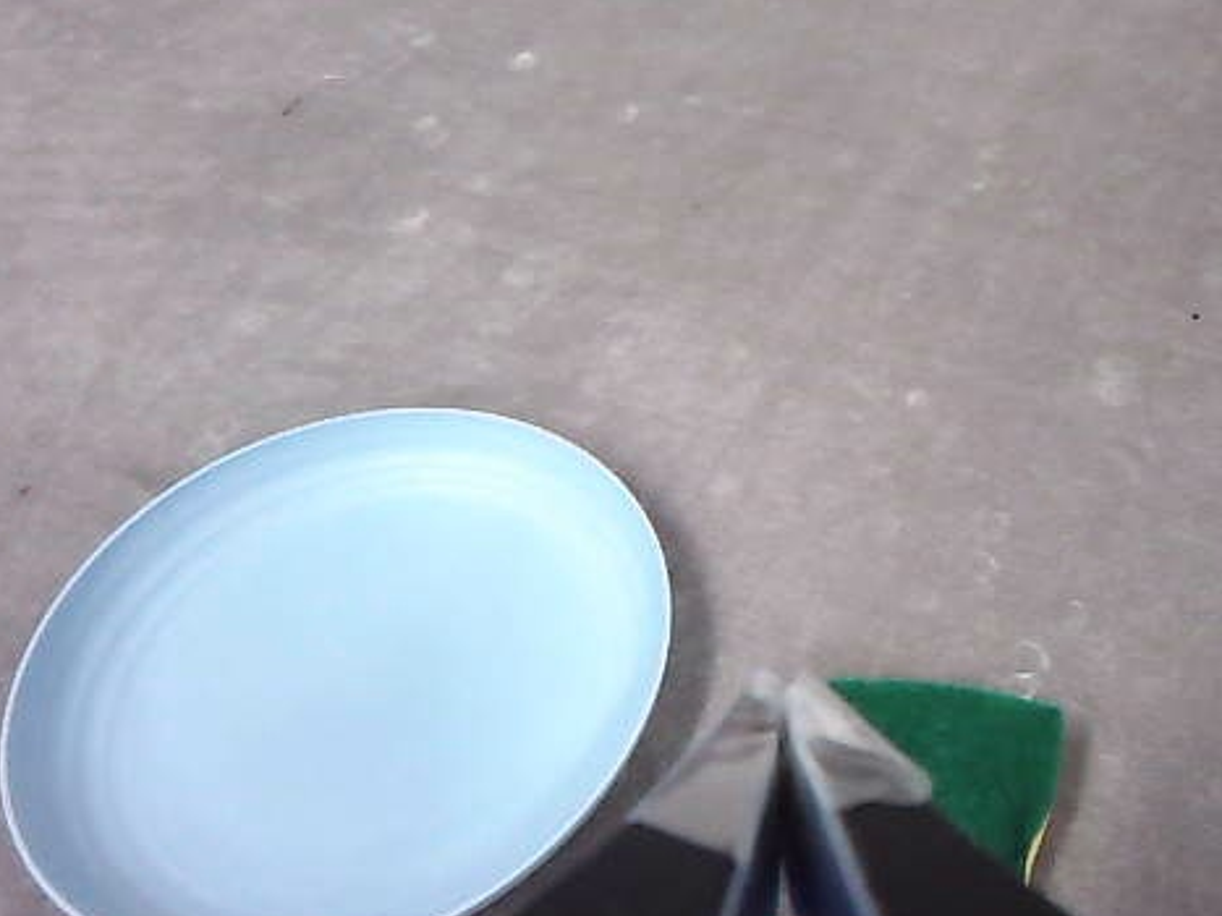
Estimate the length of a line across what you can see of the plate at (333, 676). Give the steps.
True span ≈ 19.3 cm
Edges: (5, 703), (668, 651)
Span in the image = √((668 - 5)² + (703 - 651)²) = 665 px
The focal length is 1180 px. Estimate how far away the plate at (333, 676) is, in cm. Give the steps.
Distance from the camera = focal length · true span / span in the image = 1180 · 19.3 / 665 = 34.2 cm
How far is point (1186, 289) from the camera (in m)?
0.482
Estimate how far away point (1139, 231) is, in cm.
50.8
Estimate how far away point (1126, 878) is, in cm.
32.8
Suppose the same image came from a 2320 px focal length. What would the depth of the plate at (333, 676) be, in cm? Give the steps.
Distance from the camera = focal length · true span / span in the image = 2320 · 19.3 / 665 = 67.3 cm
